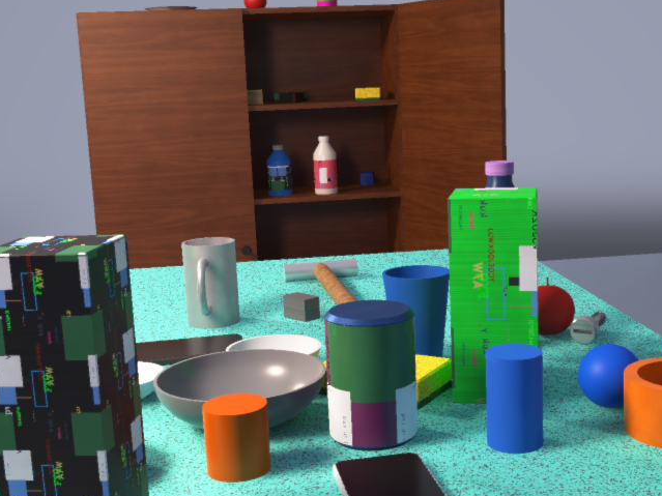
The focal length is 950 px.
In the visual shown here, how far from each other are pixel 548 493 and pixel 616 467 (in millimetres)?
72

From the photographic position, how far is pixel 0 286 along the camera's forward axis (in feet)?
1.835

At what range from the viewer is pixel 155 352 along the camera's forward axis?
1.059 metres

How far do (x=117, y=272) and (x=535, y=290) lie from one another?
0.395 meters

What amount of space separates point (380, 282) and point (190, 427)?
59.4 centimetres

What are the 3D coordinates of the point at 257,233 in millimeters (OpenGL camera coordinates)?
(-228, 45, -2975)

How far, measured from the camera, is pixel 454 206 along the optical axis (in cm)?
83.7

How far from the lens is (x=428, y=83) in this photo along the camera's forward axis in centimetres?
257.4

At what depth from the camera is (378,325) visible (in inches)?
29.46

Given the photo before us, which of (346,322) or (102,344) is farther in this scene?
(346,322)

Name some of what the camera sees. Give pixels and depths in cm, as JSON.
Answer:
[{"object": "ball", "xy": [605, 374], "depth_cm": 81.0}, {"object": "cylinder", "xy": [514, 398], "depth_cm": 74.0}, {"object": "box", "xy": [490, 280], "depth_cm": 84.2}]

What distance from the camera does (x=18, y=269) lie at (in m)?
0.556

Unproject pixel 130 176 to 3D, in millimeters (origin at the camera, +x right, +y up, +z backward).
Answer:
(-548, 195, -2633)

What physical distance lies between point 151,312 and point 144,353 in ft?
0.755

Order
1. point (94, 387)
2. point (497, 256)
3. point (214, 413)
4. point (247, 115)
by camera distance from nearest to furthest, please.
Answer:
point (94, 387), point (214, 413), point (497, 256), point (247, 115)

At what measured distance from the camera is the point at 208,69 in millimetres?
2608

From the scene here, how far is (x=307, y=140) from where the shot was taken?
2943 millimetres

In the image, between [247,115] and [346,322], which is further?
[247,115]
